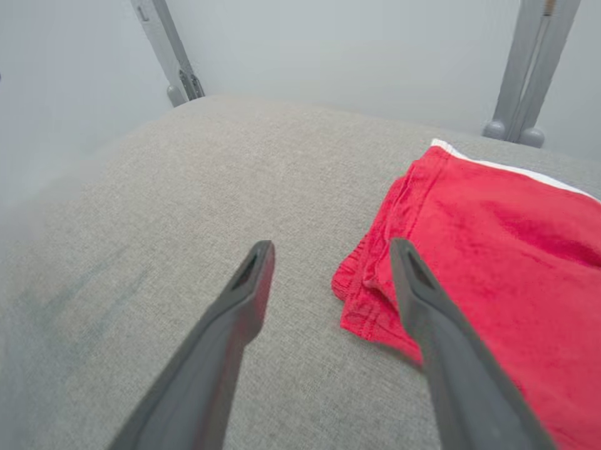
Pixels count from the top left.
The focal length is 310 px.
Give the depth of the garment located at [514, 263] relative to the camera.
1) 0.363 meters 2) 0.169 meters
2
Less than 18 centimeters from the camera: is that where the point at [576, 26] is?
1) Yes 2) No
2
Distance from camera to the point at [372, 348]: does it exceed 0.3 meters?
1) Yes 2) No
2
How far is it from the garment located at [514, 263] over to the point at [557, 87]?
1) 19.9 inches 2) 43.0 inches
1
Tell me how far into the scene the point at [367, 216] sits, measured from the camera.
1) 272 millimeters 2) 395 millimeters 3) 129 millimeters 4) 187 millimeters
1
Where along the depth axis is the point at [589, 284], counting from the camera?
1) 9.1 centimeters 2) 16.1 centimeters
2
